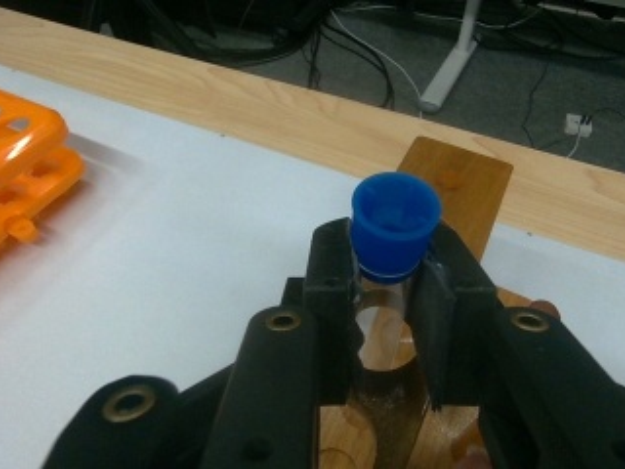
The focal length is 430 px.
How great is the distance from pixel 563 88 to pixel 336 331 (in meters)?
1.61

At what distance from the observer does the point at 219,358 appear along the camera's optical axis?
0.19 m

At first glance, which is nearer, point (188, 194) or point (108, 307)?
point (108, 307)

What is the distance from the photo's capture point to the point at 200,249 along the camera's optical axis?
9.07 inches

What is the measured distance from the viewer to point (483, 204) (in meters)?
0.13

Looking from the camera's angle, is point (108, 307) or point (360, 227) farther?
point (108, 307)

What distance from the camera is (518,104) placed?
1.32 m

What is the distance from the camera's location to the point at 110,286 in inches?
8.63

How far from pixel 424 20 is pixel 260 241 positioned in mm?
1749

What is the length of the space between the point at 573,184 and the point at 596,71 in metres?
1.50

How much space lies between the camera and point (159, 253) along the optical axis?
0.757ft

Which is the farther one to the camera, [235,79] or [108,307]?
[235,79]

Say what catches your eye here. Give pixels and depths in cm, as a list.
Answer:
- blue-capped tube (395, 223): 6.9 cm
- wooden rack (458, 180): 13.5 cm

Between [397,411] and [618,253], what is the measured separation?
229 millimetres

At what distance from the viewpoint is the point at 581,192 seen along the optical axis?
267 mm

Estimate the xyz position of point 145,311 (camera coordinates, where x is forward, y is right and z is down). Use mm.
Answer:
(209, -80, 37)

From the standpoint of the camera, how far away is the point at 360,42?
5.204ft

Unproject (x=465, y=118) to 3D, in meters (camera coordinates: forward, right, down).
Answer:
(1.287, 0.477, -0.361)
